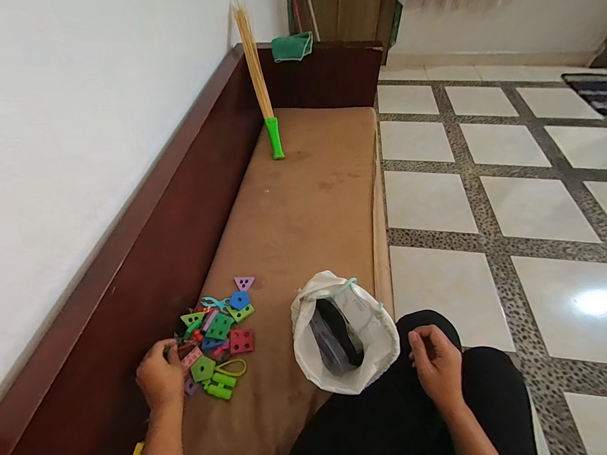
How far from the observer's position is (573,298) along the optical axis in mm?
1078

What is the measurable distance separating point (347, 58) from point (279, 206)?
2.222ft

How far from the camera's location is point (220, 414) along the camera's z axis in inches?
21.63

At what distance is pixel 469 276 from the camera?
1.112 meters

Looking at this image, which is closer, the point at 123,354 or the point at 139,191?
the point at 123,354

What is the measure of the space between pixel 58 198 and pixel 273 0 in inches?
91.55

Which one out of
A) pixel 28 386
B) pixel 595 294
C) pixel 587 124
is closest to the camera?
pixel 28 386

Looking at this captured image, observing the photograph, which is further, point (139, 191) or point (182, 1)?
point (182, 1)

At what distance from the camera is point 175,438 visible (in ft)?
1.329

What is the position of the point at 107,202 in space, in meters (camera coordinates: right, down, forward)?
(-0.390, -0.051, 0.533)

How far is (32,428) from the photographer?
1.156 feet

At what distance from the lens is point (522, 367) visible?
0.914 meters

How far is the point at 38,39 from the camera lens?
1.370ft

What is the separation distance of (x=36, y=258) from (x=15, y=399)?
0.653 feet

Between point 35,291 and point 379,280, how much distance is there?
69.8cm

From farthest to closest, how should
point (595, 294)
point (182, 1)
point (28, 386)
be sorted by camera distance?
point (595, 294) > point (182, 1) > point (28, 386)

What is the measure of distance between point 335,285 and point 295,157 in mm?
687

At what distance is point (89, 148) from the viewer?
0.497m

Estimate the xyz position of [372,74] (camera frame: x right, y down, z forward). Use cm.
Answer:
(28.6, -63.3, 110.7)

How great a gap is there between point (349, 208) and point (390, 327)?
0.524m

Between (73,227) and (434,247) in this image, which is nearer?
(73,227)

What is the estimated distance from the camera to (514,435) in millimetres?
523

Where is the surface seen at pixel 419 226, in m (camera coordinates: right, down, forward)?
(0.596, -0.006, 1.378)
